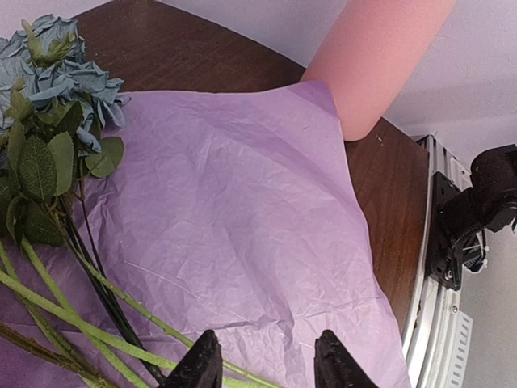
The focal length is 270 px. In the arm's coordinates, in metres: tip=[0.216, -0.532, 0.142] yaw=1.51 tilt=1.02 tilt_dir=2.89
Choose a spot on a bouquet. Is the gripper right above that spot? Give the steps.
Bouquet: pixel (51, 149)
Spot straight below the gripper: (224, 348)
Error right in the image ≈ -0.153 m
Error up in the image ≈ 0.110 m
Image right, in the arm's axes = (cos(yaw), sin(yaw)) = (cos(1.51), sin(1.51)) = (0.061, 0.998)
Image up, in the arm's axes = (-sin(yaw), cos(yaw)) = (-0.998, 0.061)
Move = error right * image right + error up * image up = -0.153 * (0.061, 0.998) + 0.110 * (-0.998, 0.061) = (-0.119, -0.146) m
Target = tip + move = (0.216, -0.532) + (-0.119, -0.146) = (0.097, -0.678) m
Length of the move = sqrt((-0.119)^2 + (-0.146)^2) = 0.188 m
Lined up (within 0.02 m)? 0.188 >= 0.02, so no
